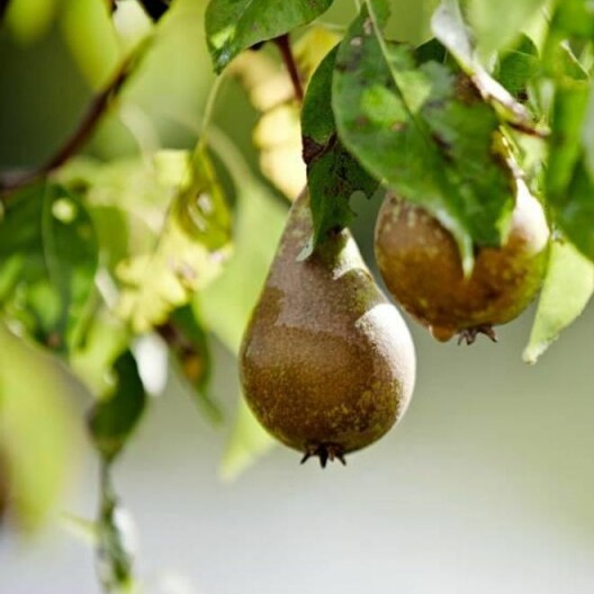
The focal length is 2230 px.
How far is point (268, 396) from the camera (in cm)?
71.7
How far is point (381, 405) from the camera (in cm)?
71.6
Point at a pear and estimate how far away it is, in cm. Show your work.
Location: (325, 348)
Endpoints: (305, 190), (343, 462)
Span in the image = sqrt((343 - 305)^2 + (462 - 190)^2) = 275 px
Real span ≈ 8.9 cm
Depth = focal length * real span / span in the image = 2230 * 8.9 / 275 = 72.2 cm
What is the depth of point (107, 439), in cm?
98.7
